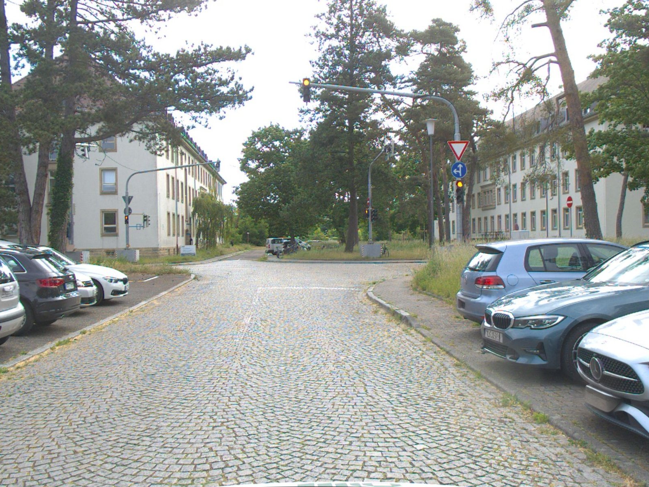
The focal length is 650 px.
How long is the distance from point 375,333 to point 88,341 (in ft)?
16.2

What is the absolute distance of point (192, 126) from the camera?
85.6 feet

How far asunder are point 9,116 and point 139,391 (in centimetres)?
2568

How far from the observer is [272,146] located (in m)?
66.2

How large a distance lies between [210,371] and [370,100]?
42853mm

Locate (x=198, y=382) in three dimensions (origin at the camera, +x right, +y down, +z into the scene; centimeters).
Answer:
(-140, 146, 724)

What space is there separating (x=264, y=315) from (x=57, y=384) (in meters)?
6.41

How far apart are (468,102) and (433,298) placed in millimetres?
34277

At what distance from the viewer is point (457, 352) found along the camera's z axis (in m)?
9.23

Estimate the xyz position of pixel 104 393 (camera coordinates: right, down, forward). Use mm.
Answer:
(-2350, 1522, 6974)

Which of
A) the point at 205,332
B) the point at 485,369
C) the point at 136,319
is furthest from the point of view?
the point at 136,319

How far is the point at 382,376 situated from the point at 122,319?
28.2 feet

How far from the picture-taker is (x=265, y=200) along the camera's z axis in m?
69.9

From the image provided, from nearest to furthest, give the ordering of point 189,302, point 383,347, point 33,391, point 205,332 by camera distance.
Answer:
point 33,391, point 383,347, point 205,332, point 189,302

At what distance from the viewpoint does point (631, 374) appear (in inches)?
194

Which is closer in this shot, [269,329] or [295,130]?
[269,329]

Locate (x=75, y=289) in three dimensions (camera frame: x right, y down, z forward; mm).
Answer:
(-4650, 813, 12176)

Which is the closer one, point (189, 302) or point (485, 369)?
point (485, 369)

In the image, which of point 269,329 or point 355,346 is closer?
point 355,346

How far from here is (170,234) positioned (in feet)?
205

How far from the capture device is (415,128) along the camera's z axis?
4527cm

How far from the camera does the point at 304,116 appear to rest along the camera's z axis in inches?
2126

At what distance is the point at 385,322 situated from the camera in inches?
498
